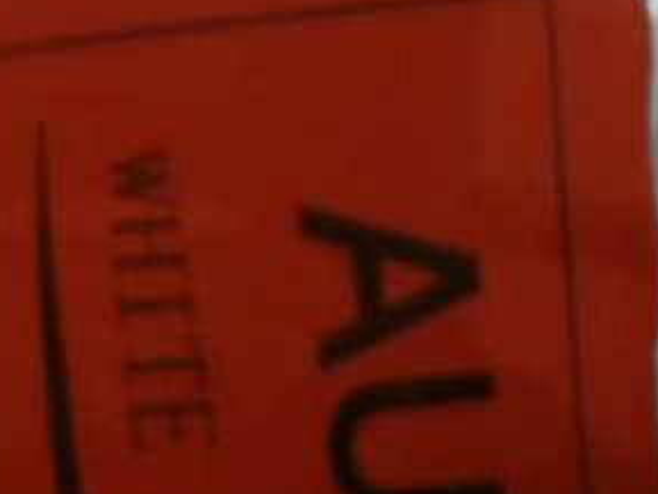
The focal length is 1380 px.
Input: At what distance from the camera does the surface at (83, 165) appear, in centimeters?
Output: 9.4 centimeters
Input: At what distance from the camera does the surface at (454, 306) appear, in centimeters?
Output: 9.6 centimeters
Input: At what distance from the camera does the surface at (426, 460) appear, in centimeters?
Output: 9.9 centimeters
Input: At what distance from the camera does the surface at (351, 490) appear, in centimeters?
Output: 9.9 centimeters
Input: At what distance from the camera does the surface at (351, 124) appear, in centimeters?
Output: 9.3 centimeters
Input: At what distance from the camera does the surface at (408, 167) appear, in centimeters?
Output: 9.4 centimeters
